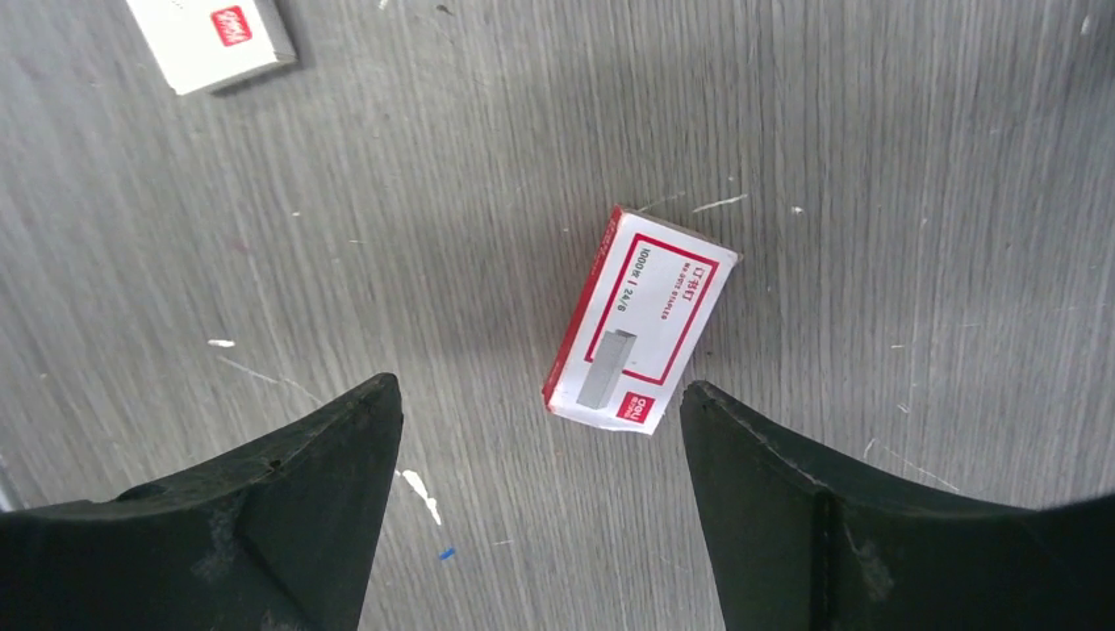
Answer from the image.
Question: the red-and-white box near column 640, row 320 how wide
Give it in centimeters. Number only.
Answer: 3.8

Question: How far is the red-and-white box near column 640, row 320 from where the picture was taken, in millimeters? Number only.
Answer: 173

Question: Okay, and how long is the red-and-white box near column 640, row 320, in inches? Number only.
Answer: 2.7

